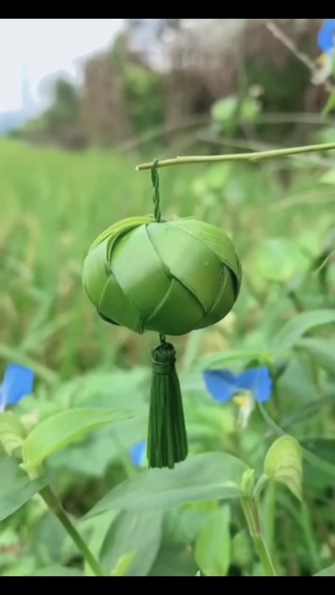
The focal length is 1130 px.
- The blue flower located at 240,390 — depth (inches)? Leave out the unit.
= 17.5
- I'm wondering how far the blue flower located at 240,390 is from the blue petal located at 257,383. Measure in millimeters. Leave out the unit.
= 9
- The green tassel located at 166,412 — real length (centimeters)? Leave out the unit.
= 3.8
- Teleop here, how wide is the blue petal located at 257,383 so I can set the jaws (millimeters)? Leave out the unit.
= 10
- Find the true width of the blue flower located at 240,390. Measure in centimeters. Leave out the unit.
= 2.2
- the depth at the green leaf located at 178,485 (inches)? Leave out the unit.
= 13.9
